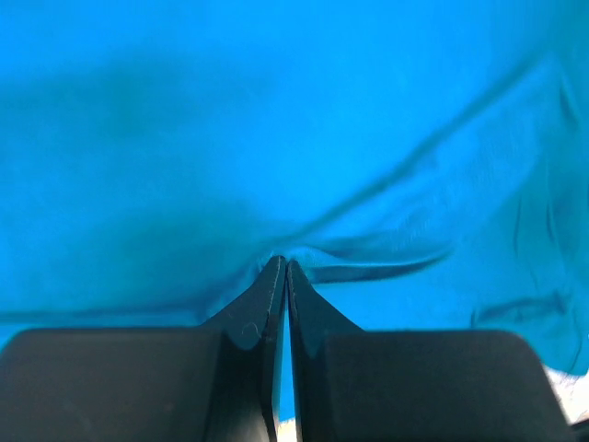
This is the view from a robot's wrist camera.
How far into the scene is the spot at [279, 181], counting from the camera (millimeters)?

154 mm

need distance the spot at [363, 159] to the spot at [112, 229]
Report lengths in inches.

4 in

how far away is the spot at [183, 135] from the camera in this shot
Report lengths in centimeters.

14 cm

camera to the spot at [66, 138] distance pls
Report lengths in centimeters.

13 cm

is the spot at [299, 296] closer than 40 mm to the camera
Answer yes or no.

No

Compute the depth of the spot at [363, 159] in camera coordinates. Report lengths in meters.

0.16 m

